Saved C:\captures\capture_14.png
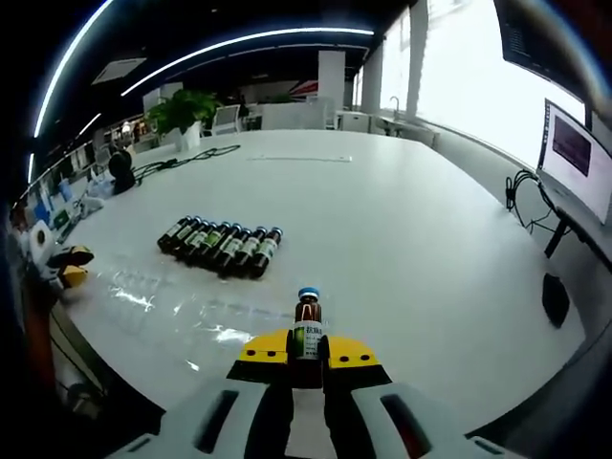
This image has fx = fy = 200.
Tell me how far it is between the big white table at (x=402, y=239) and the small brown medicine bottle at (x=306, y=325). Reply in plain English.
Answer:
Between the big white table at (x=402, y=239) and the small brown medicine bottle at (x=306, y=325), the distance is 19.8 cm.
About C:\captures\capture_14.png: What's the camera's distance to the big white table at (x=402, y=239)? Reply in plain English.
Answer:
By my estimate, the big white table at (x=402, y=239) is 25.4 cm from the camera.
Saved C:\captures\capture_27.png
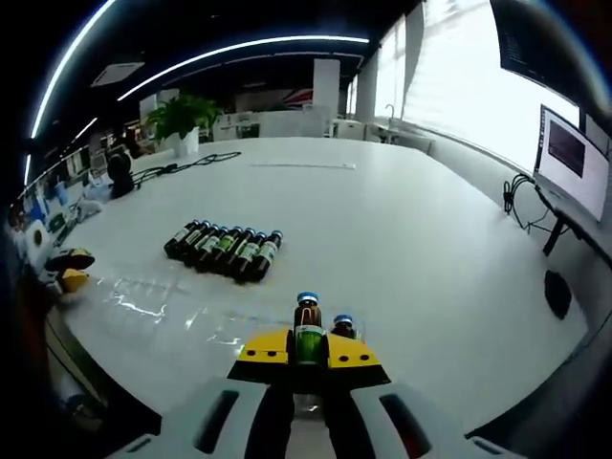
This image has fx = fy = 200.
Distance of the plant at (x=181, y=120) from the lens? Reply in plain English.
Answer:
The camera's distance to the plant at (x=181, y=120) comes out to 63.4 cm.
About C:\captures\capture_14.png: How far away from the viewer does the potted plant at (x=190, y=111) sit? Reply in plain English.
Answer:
Measured from the camera, the potted plant at (x=190, y=111) is 64.5 cm away.
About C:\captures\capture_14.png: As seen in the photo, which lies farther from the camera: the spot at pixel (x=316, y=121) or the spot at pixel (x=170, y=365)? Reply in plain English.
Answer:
Of the spot at pixel (x=316, y=121) and the spot at pixel (x=170, y=365), the one with the larger depth is the spot at pixel (x=316, y=121).
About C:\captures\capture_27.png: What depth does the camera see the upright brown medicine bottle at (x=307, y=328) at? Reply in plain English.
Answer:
The distance between the lens and the upright brown medicine bottle at (x=307, y=328) is 10.3 cm.
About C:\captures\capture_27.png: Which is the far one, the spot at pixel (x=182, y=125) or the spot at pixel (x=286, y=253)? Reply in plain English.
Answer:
Of the spot at pixel (x=182, y=125) and the spot at pixel (x=286, y=253), the one sitting further away is the spot at pixel (x=182, y=125).
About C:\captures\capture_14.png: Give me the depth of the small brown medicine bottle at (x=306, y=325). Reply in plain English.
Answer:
From the lens, the small brown medicine bottle at (x=306, y=325) is about 10.5 cm away.
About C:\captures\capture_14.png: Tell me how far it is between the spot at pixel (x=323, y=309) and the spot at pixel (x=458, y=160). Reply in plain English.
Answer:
The distance from the spot at pixel (x=323, y=309) to the spot at pixel (x=458, y=160) is 155.5 cm.
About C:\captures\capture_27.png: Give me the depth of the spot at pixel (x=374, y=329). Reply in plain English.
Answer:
The spot at pixel (x=374, y=329) appears at a camera distance of 15.4 cm.
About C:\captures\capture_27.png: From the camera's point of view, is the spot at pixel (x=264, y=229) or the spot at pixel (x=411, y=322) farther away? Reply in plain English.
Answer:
For the spot at pixel (x=411, y=322) versus the spot at pixel (x=264, y=229), the deeper object is the spot at pixel (x=264, y=229).
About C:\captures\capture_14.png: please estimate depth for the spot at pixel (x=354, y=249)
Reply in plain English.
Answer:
The camera is separated from the spot at pixel (x=354, y=249) by 23.9 cm.
